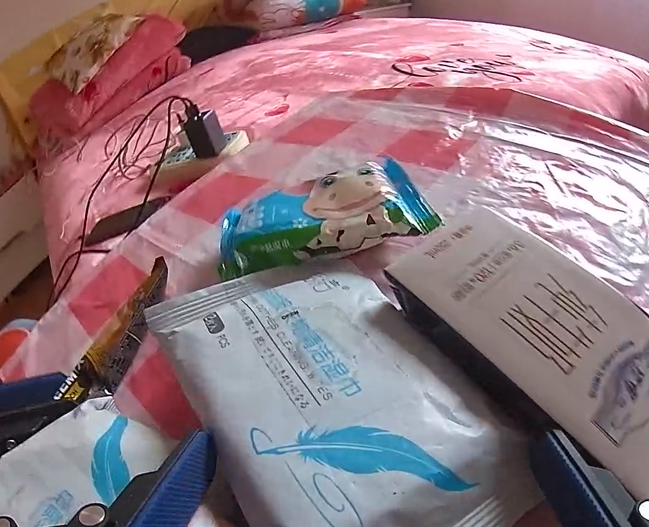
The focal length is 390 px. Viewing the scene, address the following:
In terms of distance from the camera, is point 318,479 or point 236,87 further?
point 236,87

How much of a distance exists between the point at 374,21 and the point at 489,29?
68.9 cm

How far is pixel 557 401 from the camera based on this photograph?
8.8 cm

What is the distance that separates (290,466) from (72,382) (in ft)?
0.468

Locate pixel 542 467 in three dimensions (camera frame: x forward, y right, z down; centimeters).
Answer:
(8.0, 5.7, 5.3)

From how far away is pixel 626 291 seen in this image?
0.142 metres

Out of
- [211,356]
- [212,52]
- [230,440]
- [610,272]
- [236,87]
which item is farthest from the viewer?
[212,52]

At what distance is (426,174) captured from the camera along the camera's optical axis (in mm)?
246

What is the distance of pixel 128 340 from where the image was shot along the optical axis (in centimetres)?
17.8

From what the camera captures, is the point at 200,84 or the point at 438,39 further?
the point at 200,84

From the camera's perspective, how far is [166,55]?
1.421m

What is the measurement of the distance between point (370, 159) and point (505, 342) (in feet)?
0.649

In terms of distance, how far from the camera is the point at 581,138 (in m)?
0.249

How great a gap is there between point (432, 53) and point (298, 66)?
365 mm

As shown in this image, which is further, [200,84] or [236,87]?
[200,84]

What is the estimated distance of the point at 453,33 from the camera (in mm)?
1167

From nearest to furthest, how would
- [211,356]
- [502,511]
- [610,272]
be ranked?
[502,511]
[211,356]
[610,272]

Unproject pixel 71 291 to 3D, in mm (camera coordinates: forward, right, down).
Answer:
(249, -193, 13)

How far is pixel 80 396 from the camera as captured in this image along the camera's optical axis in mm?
162

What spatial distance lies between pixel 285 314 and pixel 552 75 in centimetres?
83.0

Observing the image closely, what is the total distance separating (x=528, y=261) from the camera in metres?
0.124

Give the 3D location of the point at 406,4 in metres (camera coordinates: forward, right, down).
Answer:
(2.269, 0.489, -1.872)

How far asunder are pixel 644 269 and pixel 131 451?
24.1cm
